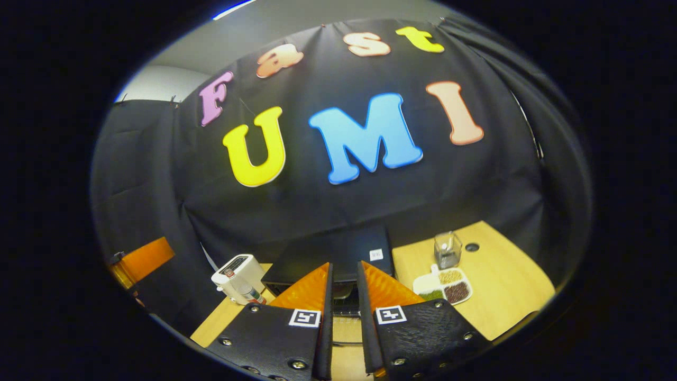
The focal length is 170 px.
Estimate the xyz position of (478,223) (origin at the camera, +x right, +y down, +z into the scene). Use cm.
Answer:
(61.5, 14.7, 55.3)

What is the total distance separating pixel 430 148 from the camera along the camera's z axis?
508 millimetres

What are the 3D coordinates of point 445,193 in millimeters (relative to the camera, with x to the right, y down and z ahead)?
(391, -2, 539)

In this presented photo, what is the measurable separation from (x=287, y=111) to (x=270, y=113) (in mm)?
73

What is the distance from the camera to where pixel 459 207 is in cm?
54.4

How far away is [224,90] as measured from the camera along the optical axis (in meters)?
0.530

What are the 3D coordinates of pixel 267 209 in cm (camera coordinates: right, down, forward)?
(-29.7, 7.0, 65.1)

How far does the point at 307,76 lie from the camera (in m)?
0.492

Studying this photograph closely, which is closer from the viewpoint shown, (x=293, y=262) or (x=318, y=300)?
(x=318, y=300)

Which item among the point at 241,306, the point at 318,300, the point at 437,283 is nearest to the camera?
the point at 318,300

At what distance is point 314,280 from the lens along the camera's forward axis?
0.112m

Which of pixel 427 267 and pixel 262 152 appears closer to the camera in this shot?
pixel 427 267

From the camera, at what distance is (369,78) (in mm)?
468

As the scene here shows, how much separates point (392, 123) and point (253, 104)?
559 millimetres

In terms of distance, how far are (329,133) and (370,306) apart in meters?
0.563

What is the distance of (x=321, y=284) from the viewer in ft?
0.343

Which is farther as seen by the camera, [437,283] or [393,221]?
[393,221]

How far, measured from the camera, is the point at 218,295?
0.572 meters

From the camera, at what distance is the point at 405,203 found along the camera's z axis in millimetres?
575

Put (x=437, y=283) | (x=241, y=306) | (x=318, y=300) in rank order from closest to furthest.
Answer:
(x=318, y=300) < (x=437, y=283) < (x=241, y=306)

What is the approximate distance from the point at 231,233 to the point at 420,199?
33.78 inches

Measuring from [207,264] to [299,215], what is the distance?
1.976ft

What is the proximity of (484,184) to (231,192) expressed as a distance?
3.542 feet
